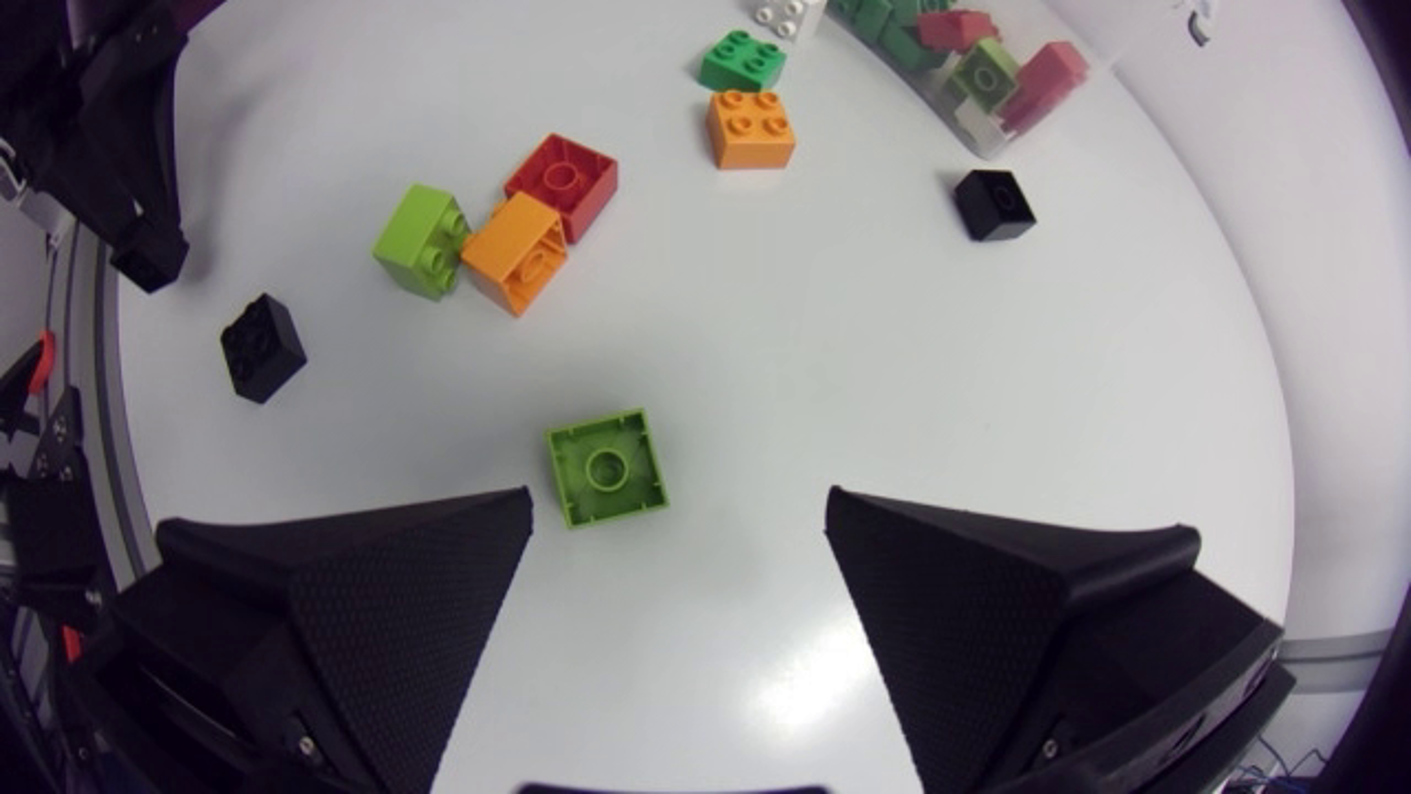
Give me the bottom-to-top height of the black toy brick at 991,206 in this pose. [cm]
2.3 centimetres
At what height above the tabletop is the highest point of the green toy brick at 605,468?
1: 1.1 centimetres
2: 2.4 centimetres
2
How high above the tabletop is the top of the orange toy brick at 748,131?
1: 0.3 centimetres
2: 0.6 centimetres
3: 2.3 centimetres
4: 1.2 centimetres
3
